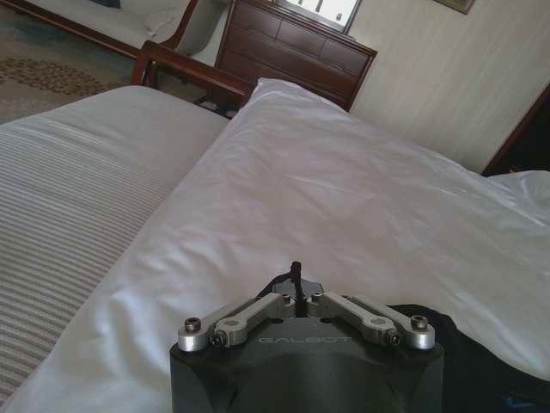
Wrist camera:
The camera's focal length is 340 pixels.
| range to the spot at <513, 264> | 65.3 cm. |
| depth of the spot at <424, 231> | 61.8 cm. |
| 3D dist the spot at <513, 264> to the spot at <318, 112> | 70.6 cm. |
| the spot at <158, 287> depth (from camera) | 30.4 cm. |
